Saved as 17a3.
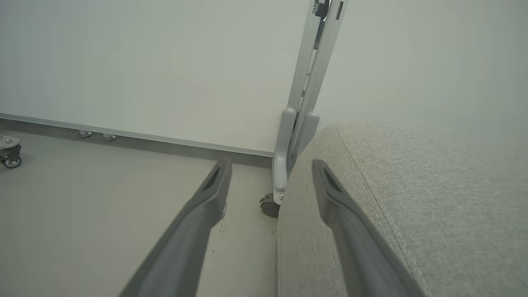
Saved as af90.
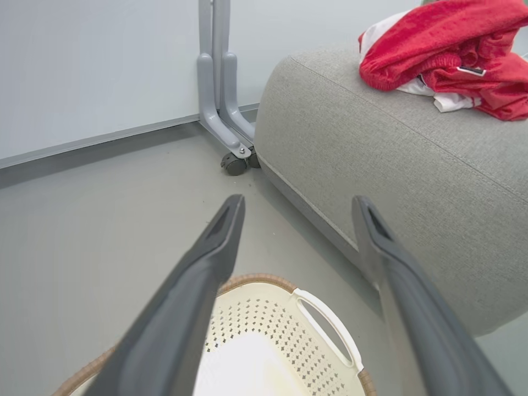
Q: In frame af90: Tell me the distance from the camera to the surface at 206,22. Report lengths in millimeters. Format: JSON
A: {"estimate_mm": 604}
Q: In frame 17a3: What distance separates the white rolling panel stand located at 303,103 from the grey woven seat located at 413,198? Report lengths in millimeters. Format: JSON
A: {"estimate_mm": 435}
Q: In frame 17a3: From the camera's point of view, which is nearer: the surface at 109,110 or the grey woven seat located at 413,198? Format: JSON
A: {"estimate": "grey woven seat located at 413,198"}
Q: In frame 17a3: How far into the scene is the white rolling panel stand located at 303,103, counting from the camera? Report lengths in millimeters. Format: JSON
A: {"estimate_mm": 561}
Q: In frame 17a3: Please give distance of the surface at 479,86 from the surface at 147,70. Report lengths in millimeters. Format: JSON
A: {"estimate_mm": 888}
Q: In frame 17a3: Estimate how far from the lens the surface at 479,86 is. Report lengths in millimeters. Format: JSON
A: {"estimate_mm": 516}
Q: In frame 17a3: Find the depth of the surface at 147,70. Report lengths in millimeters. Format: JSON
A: {"estimate_mm": 523}
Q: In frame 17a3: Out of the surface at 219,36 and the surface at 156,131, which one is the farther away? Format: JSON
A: {"estimate": "surface at 156,131"}
